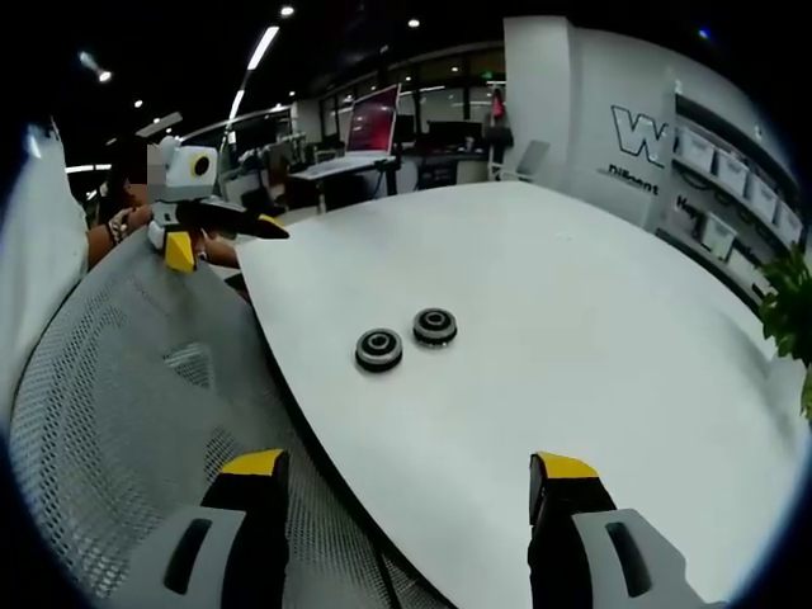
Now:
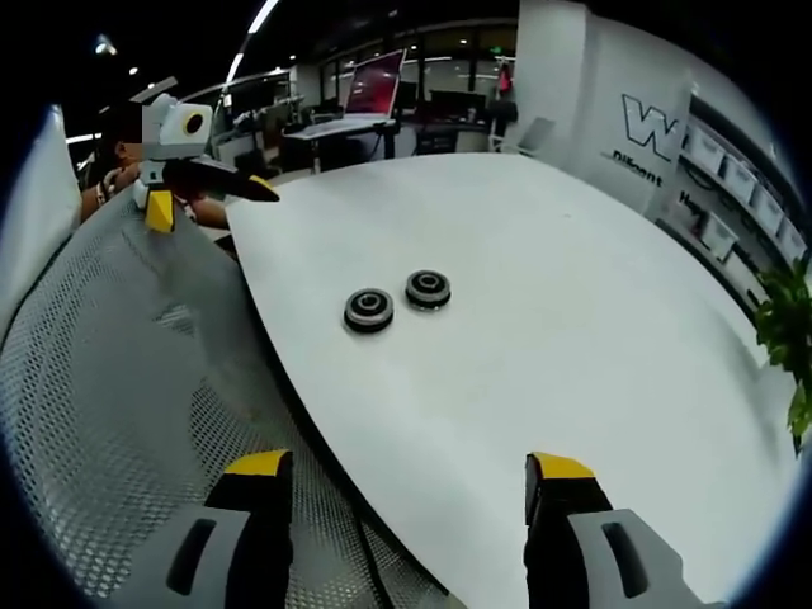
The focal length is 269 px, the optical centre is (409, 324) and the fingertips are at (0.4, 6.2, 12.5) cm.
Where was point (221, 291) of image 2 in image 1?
[233, 329]
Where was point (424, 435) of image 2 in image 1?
[435, 464]
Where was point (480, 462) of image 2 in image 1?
[487, 482]
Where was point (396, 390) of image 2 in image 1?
[407, 424]
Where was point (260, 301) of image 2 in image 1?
[274, 340]
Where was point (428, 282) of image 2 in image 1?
[434, 319]
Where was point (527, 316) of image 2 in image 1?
[532, 344]
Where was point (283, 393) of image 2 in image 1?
[297, 427]
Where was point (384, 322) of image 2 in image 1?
[394, 361]
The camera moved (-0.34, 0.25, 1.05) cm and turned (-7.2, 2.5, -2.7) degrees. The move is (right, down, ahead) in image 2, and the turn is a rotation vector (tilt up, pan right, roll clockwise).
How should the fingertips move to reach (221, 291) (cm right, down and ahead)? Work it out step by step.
In image 1: (233, 329)
Lens distortion: too large to triangulate
Depth by eye ≈ 23.5 cm
Right of the camera ≈ -20.1 cm
Down from the camera ≈ -3.6 cm
Offset = (right, down, depth) − fingertips = (-20.1, -3.6, 23.5) − (0.4, 6.2, 12.5) = (-20.5, -9.8, 11.0) cm
Would closing now pinch that exact spot? no
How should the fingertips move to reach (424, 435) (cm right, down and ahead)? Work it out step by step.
In image 1: (435, 464)
Lens distortion: too large to triangulate
Depth by eye ≈ 17.4 cm
Right of the camera ≈ 1.0 cm
Down from the camera ≈ 7.7 cm
Offset = (right, down, depth) − fingertips = (1.0, 7.7, 17.4) − (0.4, 6.2, 12.5) = (0.6, 1.5, 4.9) cm
Would closing now pinch that exact spot? no
